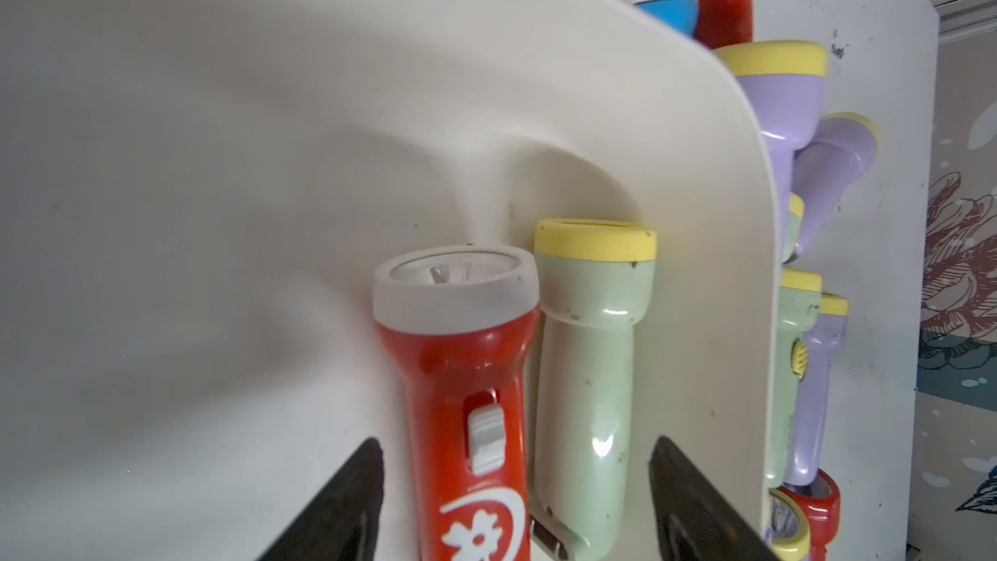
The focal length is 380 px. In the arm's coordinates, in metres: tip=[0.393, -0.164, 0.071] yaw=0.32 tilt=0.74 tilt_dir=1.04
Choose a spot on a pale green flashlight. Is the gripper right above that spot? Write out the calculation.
Pale green flashlight: pixel (591, 376)
Spot straight below the gripper: (491, 433)
Offset right in the image ~ 0.046 m
Offset up in the image ~ 0.004 m
Image right, in the arm's axes = (cos(yaw), sin(yaw)) = (cos(0.32), sin(0.32)) = (0.949, 0.315)
Image up, in the arm's axes = (-sin(yaw), cos(yaw)) = (-0.315, 0.949)
Move = offset right * image right + offset up * image up = 0.046 * (0.949, 0.315) + 0.004 * (-0.315, 0.949) = (0.042, 0.018) m
Goal = tip + move = (0.393, -0.164) + (0.042, 0.018) = (0.435, -0.146) m
Length of the move = sqrt(0.042**2 + 0.018**2) = 0.046 m
Lined up (within 0.02 m)? 0.046 >= 0.02, so no
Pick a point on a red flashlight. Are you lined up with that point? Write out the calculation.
Red flashlight: pixel (461, 376)
Spot straight below the gripper: (491, 433)
Offset right in the image ~ -0.009 m
Offset up in the image ~ 0.017 m
Image right, in the arm's axes = (cos(yaw), sin(yaw)) = (cos(0.32), sin(0.32)) = (0.949, 0.315)
Image up, in the arm's axes = (-sin(yaw), cos(yaw)) = (-0.315, 0.949)
Move = offset right * image right + offset up * image up = -0.009 * (0.949, 0.315) + 0.017 * (-0.315, 0.949) = (-0.014, 0.013) m
Goal = tip + move = (0.393, -0.164) + (-0.014, 0.013) = (0.379, -0.151) m
Length of the move = sqrt((-0.014)**2 + 0.013**2) = 0.019 m
Lined up (within 0.02 m)? 0.019 < 0.02, so yes
